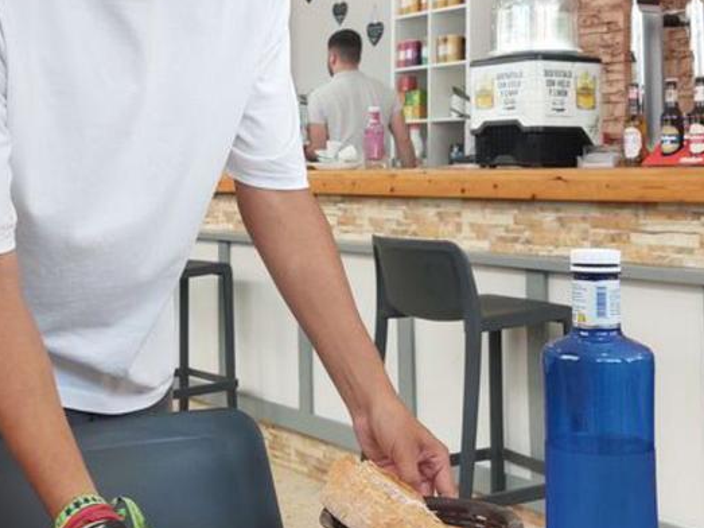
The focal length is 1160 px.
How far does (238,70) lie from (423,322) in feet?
7.84

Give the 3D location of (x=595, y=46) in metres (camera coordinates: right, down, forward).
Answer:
(1.16, -1.04, 5.63)

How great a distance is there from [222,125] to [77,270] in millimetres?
221

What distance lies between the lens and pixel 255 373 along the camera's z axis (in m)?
4.25

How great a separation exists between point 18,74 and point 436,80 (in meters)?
5.83

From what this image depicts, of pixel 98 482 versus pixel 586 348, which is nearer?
pixel 586 348

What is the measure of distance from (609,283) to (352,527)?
0.31m

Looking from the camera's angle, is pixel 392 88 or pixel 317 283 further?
pixel 392 88

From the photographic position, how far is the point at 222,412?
4.12 feet

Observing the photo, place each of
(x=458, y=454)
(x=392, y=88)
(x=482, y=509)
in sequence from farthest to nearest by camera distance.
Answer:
(x=392, y=88), (x=458, y=454), (x=482, y=509)

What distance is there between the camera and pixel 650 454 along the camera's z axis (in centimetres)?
85

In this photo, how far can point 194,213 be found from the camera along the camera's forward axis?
4.17 ft

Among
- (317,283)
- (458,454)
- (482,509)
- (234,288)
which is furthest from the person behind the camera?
(234,288)

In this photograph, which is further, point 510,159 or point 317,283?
point 510,159

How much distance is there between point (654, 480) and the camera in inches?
33.7

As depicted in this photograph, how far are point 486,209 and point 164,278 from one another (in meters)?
2.15

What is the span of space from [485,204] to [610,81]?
8.35 ft

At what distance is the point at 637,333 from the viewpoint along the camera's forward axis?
2.94 m

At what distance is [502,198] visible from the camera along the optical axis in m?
3.25

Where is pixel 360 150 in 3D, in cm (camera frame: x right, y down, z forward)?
(4, -60, 608)

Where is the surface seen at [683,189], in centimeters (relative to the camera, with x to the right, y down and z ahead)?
(76, -17, 273)

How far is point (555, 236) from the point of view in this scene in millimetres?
3148

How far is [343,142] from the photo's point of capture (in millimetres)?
6078
